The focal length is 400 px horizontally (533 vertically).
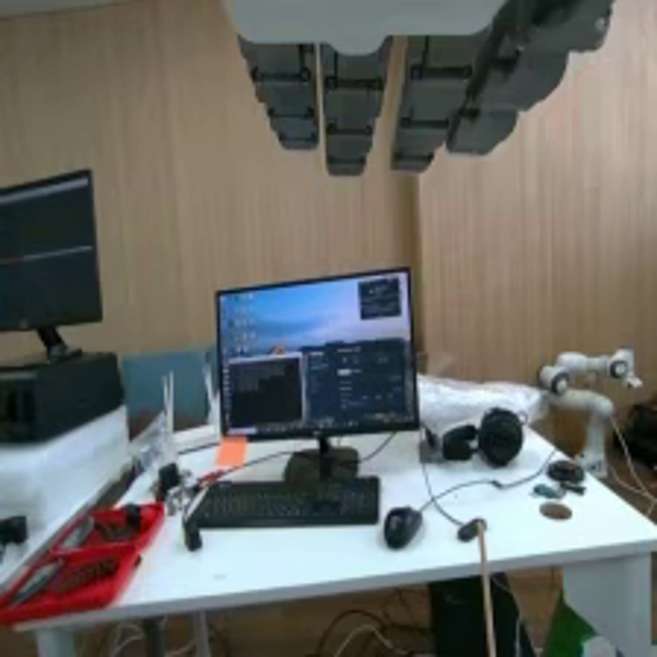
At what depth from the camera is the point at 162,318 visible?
8.961ft

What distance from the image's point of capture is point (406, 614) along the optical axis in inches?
67.65

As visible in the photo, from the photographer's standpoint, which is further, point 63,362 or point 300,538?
point 63,362

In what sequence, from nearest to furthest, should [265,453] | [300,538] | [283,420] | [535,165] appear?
[300,538], [283,420], [265,453], [535,165]

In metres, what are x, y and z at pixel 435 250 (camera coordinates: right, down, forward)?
(0.635, -0.356, 2.484)

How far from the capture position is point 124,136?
265.4cm

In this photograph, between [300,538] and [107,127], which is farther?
[107,127]

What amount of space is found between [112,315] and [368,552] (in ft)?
8.381

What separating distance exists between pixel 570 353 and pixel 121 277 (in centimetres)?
302.3

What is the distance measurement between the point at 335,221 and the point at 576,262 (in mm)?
1580

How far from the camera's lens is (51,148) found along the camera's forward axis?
2661 mm

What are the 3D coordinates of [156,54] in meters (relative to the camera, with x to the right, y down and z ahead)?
(-1.154, -1.350, 2.615)

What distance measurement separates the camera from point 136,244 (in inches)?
106.73

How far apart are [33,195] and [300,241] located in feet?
5.597

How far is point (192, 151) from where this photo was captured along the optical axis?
265.9 centimetres

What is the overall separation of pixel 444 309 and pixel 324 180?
101.2 centimetres

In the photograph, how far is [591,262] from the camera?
260.8cm

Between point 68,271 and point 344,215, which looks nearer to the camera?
point 68,271

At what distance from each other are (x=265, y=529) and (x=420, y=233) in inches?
75.10

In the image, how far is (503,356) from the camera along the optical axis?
100.22 inches

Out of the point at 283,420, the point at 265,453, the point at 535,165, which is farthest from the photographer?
the point at 535,165

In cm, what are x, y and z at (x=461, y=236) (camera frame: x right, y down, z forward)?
(80.2, -42.6, 249.4)

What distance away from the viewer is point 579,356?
96.10 inches
